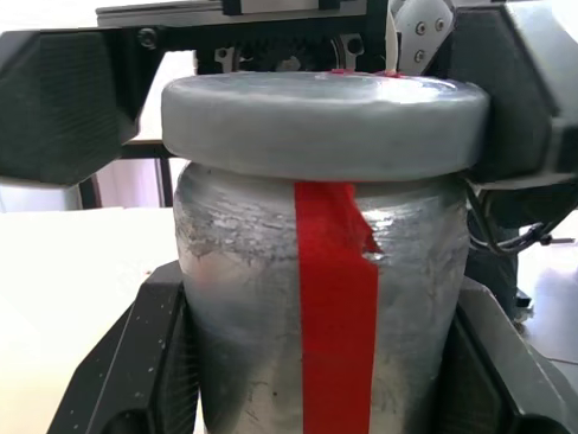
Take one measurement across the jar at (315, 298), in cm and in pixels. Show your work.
Actual span ≈ 4.0 cm
Opposite edges: (187, 298), (456, 298)
Apparent span = 456 − 187 = 269 px
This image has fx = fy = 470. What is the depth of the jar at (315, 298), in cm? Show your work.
Distance = focal length × actual span ÷ apparent span = 470 × 4.0 ÷ 269 = 7.0 cm
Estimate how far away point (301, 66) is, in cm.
12.6
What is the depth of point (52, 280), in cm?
47.6
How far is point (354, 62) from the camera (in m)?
0.125
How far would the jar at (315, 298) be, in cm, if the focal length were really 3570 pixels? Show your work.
Distance = focal length × actual span ÷ apparent span = 3570 × 4.0 ÷ 269 = 53.1 cm
